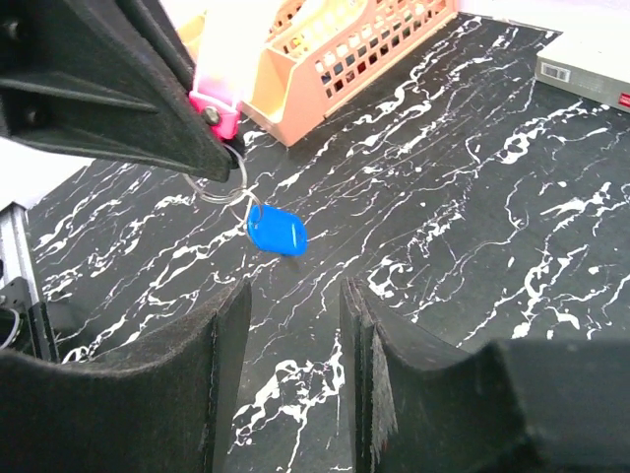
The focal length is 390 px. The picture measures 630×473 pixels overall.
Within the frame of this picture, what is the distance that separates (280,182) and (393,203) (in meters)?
0.152

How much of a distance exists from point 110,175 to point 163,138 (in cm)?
57.1

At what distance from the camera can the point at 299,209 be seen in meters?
0.449

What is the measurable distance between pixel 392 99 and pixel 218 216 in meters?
0.271

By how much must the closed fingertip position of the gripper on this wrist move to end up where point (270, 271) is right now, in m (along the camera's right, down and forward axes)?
(-0.040, 0.017, 0.265)

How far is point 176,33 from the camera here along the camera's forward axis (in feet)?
0.471

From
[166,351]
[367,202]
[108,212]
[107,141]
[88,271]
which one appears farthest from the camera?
[108,212]

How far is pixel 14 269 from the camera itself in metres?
0.586

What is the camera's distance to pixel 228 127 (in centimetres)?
14.6

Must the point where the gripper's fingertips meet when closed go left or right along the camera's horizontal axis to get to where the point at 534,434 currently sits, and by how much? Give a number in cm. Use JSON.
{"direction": "right", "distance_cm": 2.7}

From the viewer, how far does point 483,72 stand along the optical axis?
47.2cm

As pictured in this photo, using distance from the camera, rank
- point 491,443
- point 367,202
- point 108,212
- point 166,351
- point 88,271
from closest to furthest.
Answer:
point 491,443
point 166,351
point 367,202
point 88,271
point 108,212

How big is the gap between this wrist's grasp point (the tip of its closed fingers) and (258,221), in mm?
41

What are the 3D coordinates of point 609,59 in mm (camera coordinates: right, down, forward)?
(286, -175, 373)

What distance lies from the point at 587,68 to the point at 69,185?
76.1cm

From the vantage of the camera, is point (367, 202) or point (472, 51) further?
point (472, 51)

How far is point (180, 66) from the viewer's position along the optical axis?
0.464 ft

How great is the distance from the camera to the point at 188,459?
75 mm

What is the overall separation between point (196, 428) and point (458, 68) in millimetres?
529

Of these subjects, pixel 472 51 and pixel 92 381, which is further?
pixel 472 51

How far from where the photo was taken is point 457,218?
373mm

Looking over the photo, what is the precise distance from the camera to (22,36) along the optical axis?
0.124 meters

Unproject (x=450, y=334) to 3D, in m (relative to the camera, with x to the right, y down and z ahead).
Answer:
(0.110, 0.077, 0.315)

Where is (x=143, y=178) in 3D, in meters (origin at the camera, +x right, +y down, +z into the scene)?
(-0.268, -0.095, 0.599)

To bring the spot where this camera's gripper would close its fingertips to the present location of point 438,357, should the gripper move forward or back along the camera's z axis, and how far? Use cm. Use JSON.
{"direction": "back", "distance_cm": 8.0}

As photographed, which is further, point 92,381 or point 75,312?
point 75,312

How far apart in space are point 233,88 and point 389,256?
0.266 m
